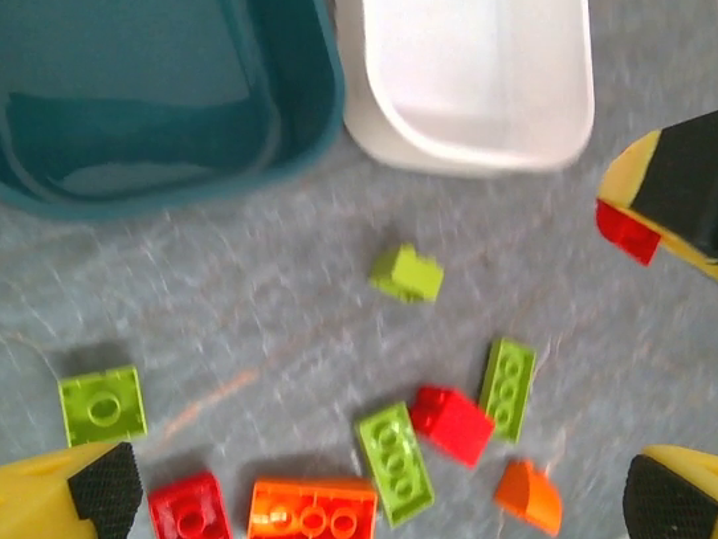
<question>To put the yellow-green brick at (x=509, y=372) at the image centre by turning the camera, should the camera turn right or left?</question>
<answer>Right</answer>
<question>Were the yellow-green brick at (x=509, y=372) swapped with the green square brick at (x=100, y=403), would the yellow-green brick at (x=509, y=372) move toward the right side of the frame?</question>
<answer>No</answer>
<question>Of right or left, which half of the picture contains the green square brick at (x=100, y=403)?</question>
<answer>Left</answer>
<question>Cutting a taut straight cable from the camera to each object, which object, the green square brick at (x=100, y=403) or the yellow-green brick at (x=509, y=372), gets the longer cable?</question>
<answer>The yellow-green brick</answer>
